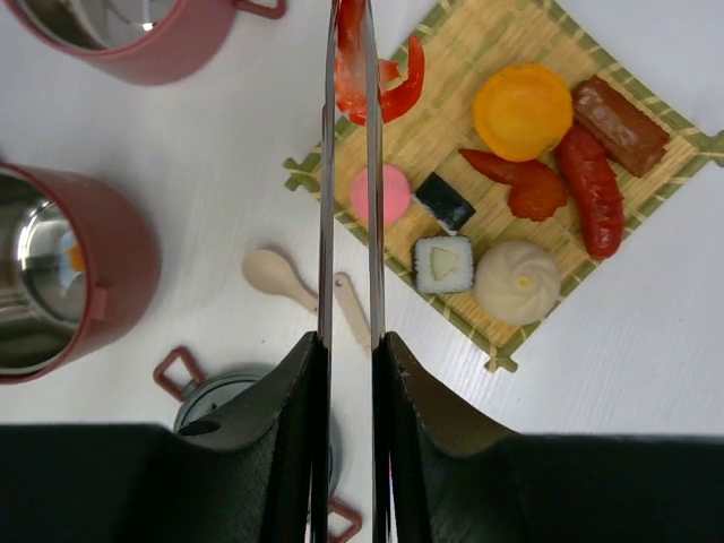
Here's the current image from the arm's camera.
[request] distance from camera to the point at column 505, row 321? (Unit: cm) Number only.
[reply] 30.9
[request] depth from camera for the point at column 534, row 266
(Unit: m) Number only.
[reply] 0.295
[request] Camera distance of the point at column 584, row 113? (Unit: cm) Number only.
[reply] 29.8
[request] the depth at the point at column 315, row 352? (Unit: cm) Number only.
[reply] 11.8
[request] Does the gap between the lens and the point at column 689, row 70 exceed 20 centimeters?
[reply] yes
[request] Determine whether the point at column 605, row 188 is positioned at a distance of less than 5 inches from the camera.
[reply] no
